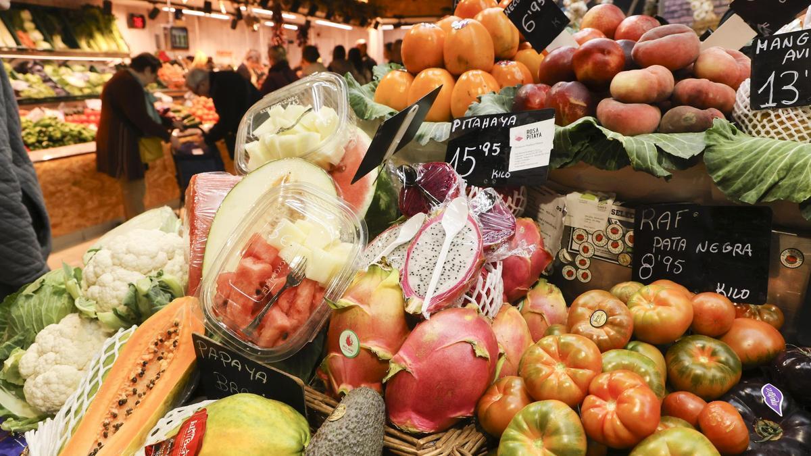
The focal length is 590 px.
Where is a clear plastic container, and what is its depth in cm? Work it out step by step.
Pixel: (269, 271)
Edges: (228, 344), (334, 198)
Span in pixels = √((334 − 228)² + (344 − 198)²) = 180 px
Actual span ≈ 16.5 cm
Distance from the camera = focal length × actual span / span in pixels = 590 × 16.5 / 180 = 54.1 cm
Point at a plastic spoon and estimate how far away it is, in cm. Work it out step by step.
Pixel: (451, 232)
Edges: (424, 311), (461, 196)
Span in pixels = √((461 − 424)² + (311 − 196)²) = 121 px
Actual span ≈ 11.6 cm
Distance from the camera = focal length × actual span / span in pixels = 590 × 11.6 / 121 = 56.6 cm
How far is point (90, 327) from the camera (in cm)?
62.2
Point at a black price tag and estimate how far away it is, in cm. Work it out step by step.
Pixel: (705, 248)
Edges: (634, 237), (767, 259)
Span in pixels = √((767 − 634)² + (259 − 237)²) = 135 px
Actual span ≈ 13.4 cm
Distance from the camera = focal length × actual span / span in pixels = 590 × 13.4 / 135 = 58.6 cm
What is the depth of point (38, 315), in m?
0.67
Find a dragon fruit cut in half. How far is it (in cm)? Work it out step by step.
Pixel: (451, 269)
Edges: (409, 313), (473, 218)
Span in pixels = √((473 − 409)² + (313 − 218)²) = 115 px
Actual span ≈ 10.5 cm
Distance from the camera = focal length × actual span / span in pixels = 590 × 10.5 / 115 = 53.9 cm
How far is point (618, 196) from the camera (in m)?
0.67
